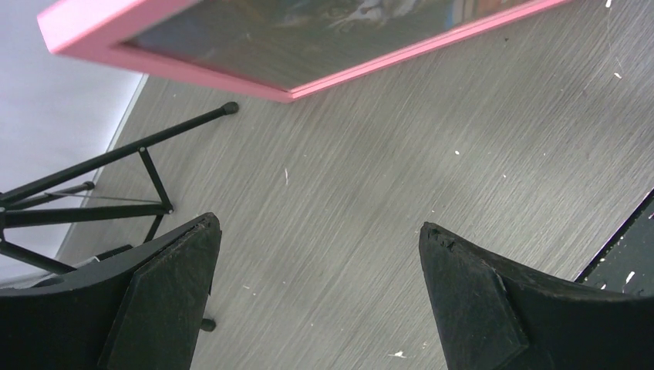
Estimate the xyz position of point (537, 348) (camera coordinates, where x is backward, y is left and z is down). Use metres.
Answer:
(-0.068, -0.043, 0.033)

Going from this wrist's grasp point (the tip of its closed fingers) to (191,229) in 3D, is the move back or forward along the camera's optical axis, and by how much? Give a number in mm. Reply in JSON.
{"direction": "back", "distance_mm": 24}

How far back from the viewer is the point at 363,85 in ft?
1.52

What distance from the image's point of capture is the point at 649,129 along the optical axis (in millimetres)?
360

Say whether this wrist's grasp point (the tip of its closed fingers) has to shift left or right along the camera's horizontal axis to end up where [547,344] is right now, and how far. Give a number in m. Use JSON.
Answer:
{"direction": "right", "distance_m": 0.046}

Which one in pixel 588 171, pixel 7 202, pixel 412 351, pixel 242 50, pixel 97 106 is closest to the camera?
pixel 242 50

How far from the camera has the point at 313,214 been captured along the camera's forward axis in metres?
0.49

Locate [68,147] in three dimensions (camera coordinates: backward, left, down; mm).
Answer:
(-580, 455, -67)

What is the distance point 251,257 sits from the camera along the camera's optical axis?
1.706ft

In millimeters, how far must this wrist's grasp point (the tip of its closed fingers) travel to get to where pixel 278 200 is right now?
363

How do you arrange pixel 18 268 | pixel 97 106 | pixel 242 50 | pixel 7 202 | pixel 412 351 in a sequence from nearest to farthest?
pixel 242 50 < pixel 7 202 < pixel 412 351 < pixel 97 106 < pixel 18 268

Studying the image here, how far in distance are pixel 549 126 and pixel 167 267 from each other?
43.7cm

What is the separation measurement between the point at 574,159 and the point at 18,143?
0.78 metres

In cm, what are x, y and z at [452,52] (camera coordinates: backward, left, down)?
(-42.5, -16.1, -17.1)

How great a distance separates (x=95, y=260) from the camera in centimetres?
53.7

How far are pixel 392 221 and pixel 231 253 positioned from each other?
0.26 metres

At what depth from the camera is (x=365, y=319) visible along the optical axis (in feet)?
1.51

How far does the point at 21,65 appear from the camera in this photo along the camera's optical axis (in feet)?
1.52

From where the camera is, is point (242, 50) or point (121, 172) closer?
point (242, 50)

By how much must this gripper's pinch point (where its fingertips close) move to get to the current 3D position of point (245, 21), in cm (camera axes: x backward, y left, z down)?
(-8.0, 5.3, -13.2)

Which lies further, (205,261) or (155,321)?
(205,261)

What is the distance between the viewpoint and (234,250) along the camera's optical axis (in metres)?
0.53

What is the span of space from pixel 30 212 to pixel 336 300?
383mm

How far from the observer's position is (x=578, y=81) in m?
0.38

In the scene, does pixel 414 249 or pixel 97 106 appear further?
pixel 97 106

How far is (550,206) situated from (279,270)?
0.37m

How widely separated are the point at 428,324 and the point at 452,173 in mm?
199
